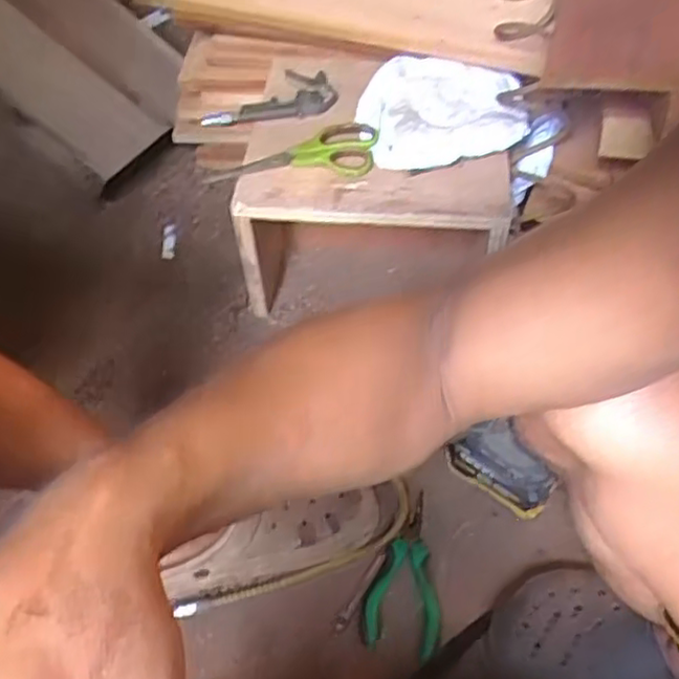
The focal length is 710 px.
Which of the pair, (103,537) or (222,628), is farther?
(222,628)

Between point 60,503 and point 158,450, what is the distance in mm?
36

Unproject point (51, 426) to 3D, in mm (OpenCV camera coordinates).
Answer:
(-209, 64, 513)

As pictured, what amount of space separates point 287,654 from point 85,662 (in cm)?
51.0

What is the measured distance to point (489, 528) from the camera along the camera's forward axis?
0.703 metres

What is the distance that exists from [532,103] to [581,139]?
86mm

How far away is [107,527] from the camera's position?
207mm

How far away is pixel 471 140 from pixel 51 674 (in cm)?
72.8

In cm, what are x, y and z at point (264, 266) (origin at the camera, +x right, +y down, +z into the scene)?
(-9.1, -8.8, 85.7)

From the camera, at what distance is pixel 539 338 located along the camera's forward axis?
0.303 meters

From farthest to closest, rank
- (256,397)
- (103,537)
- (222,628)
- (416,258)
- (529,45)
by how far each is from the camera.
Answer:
(416,258)
(529,45)
(222,628)
(256,397)
(103,537)

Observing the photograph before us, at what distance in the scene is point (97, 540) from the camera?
0.666 feet

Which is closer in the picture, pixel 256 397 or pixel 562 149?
pixel 256 397

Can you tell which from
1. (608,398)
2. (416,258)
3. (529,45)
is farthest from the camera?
(416,258)

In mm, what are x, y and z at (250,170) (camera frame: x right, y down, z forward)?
(-97, -186, 776)

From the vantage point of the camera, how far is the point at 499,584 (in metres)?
0.681

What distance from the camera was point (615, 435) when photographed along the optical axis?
34.6 centimetres

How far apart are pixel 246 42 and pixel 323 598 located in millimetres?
711

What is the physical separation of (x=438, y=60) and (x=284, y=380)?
0.715 m

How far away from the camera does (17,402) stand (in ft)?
1.614

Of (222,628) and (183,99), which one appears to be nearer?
(222,628)

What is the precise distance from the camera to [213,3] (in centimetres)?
91.5

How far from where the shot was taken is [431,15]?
3.761 feet
